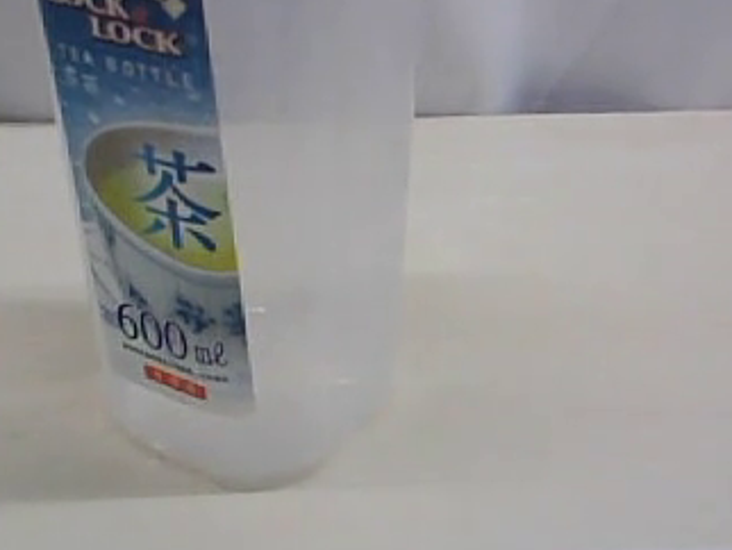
In this image, the depth of the spot at column 605, row 26 is roughly 402 millimetres.
By my estimate, the spot at column 692, row 403 is 275 millimetres from the camera.
In camera coordinates, the spot at column 589, row 267 has a depth of 327 millimetres.
The camera is separated from the spot at column 426, row 537 by 235 millimetres.
The z-distance from the camera to the spot at column 408, row 378 is 280 millimetres.
